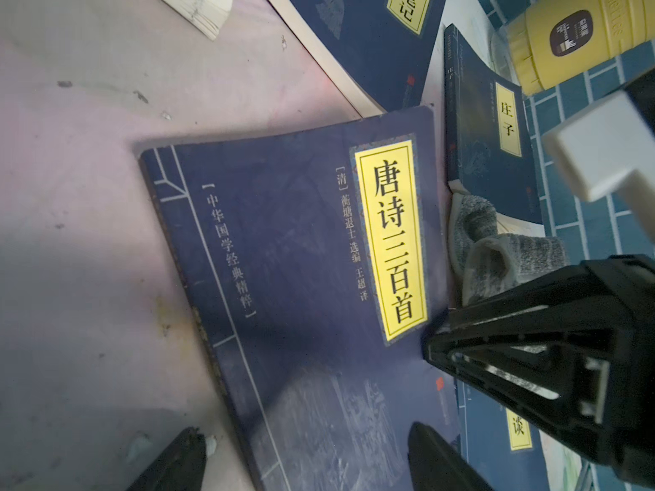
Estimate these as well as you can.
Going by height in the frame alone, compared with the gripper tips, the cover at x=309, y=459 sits lower.
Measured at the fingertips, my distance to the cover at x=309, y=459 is 3.5 centimeters.
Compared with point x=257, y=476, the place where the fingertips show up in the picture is higher.
